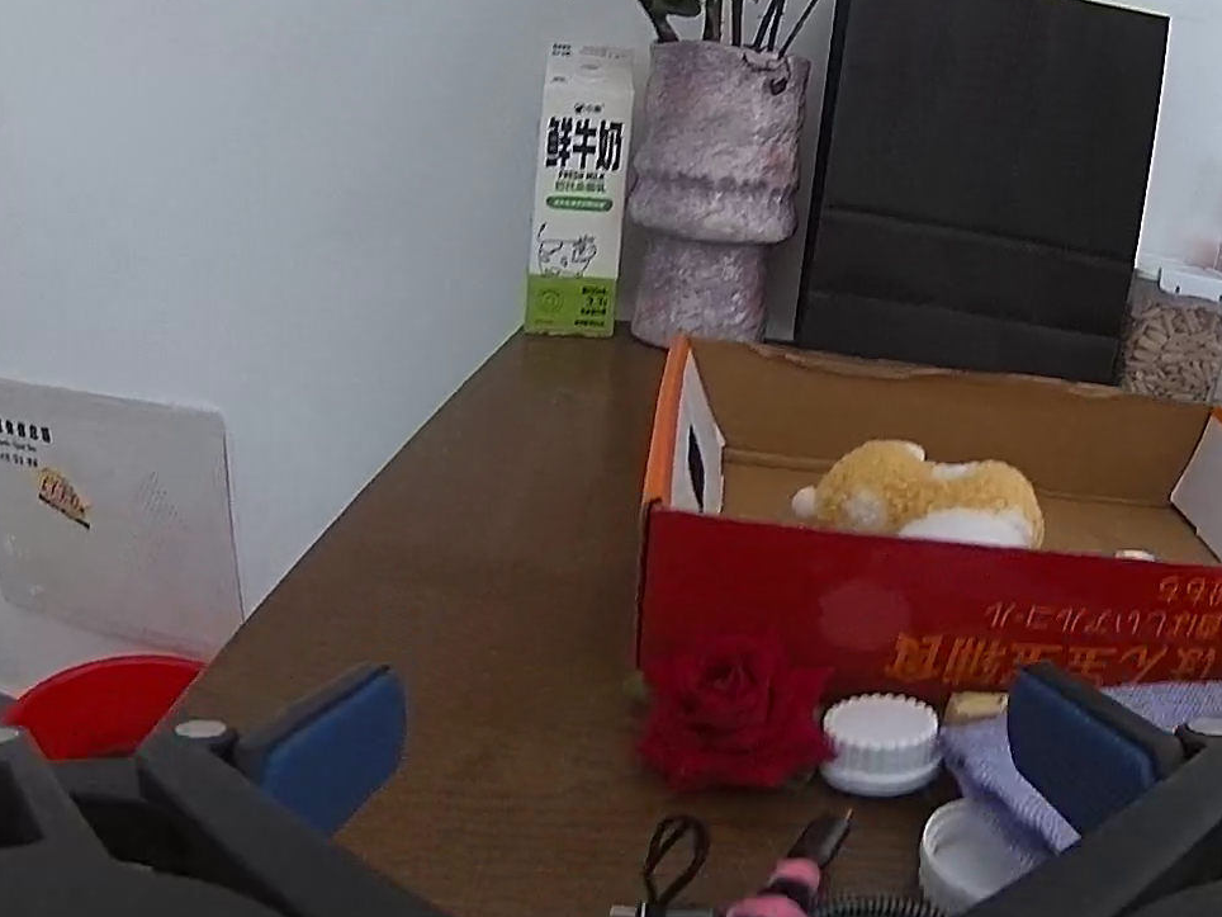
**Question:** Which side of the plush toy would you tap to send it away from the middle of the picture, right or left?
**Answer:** left

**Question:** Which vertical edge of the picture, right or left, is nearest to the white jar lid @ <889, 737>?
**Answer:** right

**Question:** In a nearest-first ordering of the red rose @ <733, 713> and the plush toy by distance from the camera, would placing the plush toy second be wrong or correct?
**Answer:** correct

